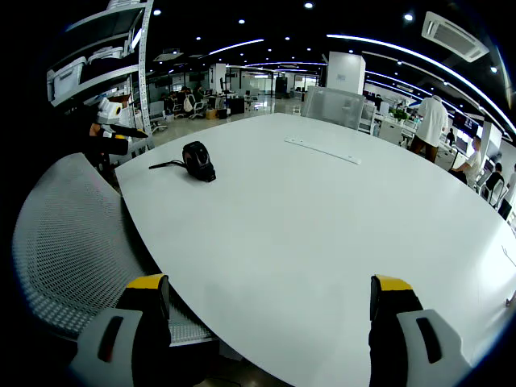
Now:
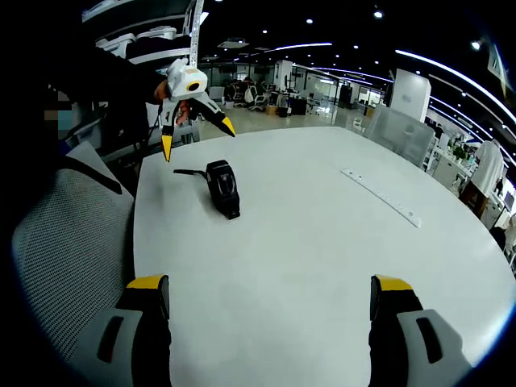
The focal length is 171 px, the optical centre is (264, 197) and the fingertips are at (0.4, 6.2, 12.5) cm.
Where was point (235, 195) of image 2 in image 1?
[209, 164]
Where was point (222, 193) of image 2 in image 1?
[201, 163]
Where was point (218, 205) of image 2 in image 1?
[197, 175]
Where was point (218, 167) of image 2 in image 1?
[193, 146]
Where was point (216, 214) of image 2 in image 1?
[196, 183]
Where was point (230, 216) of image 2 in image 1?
[209, 179]
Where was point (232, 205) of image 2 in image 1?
[209, 171]
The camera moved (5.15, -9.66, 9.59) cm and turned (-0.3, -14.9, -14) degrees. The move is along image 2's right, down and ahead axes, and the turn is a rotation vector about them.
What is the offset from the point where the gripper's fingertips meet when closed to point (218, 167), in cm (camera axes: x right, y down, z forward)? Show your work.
Match in image 1: (193, 146)
Lens distortion: too large to triangulate
Depth: about 30.8 cm
Right of the camera: about -8.7 cm
Down from the camera: about -5.7 cm
From the fingertips = (right, down, depth) - fingertips = (-8.7, -5.7, 30.8) - (0.4, 6.2, 12.5) = (-9.1, -11.9, 18.3) cm
Would closing now pinch that exact spot? no
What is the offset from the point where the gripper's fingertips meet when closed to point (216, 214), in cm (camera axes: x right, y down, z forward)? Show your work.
Match in image 1: (196, 183)
Lens distortion: too large to triangulate
Depth: about 32.7 cm
Right of the camera: about -9.5 cm
Down from the camera: about 3.3 cm
From the fingertips = (right, down, depth) - fingertips = (-9.5, 3.3, 32.7) - (0.4, 6.2, 12.5) = (-9.9, -2.9, 20.2) cm
Would closing now pinch that exact spot? no
